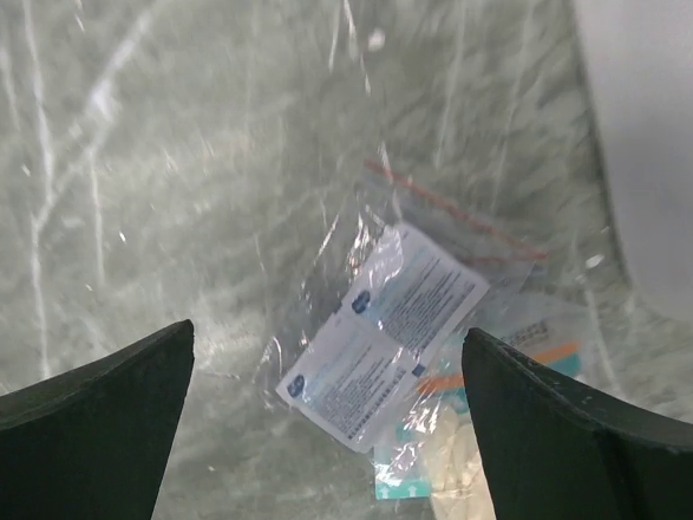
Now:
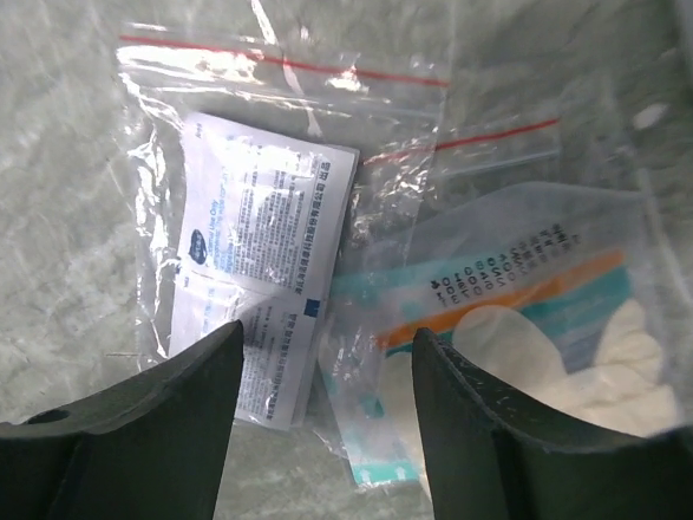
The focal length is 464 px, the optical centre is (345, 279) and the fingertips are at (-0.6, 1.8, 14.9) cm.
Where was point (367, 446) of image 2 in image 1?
[392, 466]
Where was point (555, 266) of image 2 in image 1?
[539, 348]
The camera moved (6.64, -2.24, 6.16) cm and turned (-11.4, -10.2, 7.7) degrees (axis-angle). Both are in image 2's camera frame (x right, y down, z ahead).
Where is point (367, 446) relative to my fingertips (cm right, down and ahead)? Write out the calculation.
Match in image 1: (392, 466)
Lens distortion: small
Without the rotation = (392, 466) rotated by (11.4, 10.2, -7.7) degrees = (491, 357)
Disparity in x = 491 - 367 = 124 px
Pixels from centre = 491 - 345 = 146 px
Depth = (focal length * move right - pixels from centre * move ahead) / disparity = (464 * 6.64 - 146 * 6.16) / 124 = (3080.96 - 899.36) / 124 = 2181.6 / 124 = 17.6 cm
Right of the camera = (x - centre x) * depth / focal length = (367 - 345) * 17.6 / 464 = 0.8 cm
Down from the camera = (y - centre y) * depth / focal length = (446 - 279) * 17.6 / 464 = 6.3 cm
From the fingertips = (right, down, depth) - fingertips = (0.8, 6.3, 17.6) - (-0.6, 1.8, 14.9) = (1.4, 4.5, 2.7) cm
Between the fingers? no
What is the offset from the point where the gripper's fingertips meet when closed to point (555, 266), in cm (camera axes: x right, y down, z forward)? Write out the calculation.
Match in image 1: (539, 348)
Lens distortion: small
Without the rotation = (539, 348) rotated by (11.4, 10.2, -7.7) degrees = (646, 222)
Disparity in x = 646 - 555 = 91 px
Pixels from centre = 646 - 345 = 301 px
Depth = (focal length * move right - pixels from centre * move ahead) / disparity = (464 * 6.64 - 301 * 6.16) / 91 = (3080.96 - 1854.16) / 91 = 1226.8 / 91 = 13.5 cm
Right of the camera = (x - centre x) * depth / focal length = (555 - 345) * 13.5 / 464 = 6.1 cm
Down from the camera = (y - centre y) * depth / focal length = (266 - 279) * 13.5 / 464 = -0.4 cm
From the fingertips = (right, down, depth) - fingertips = (6.1, -0.4, 13.5) - (-0.6, 1.8, 14.9) = (6.7, -2.2, -1.4) cm
Between the fingers? no
